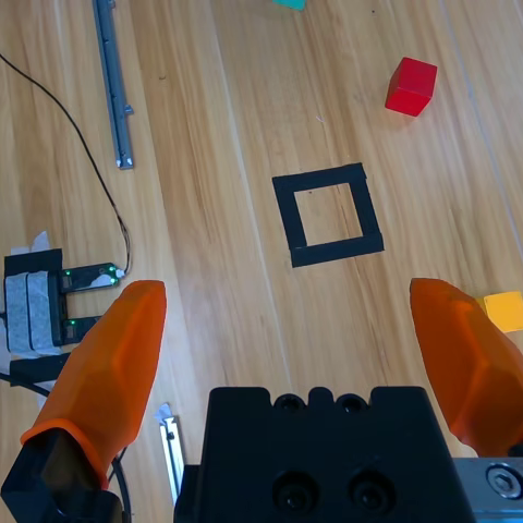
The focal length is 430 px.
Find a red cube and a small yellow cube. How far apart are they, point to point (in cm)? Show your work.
Red cube: at (411, 87), depth: about 45.4 cm
Small yellow cube: at (503, 307), depth: about 42.2 cm
Difference across the image: about 24.7 cm
Depth difference = 45.4 - 42.2 = 3.2 cm
Total distance = sqrt(difference across the image^2 + depth difference^2) = sqrt(24.7^2 + 3.2^2) = 24.9 cm
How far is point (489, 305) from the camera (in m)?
0.423
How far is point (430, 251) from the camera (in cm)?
46.6
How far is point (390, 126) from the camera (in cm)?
48.9
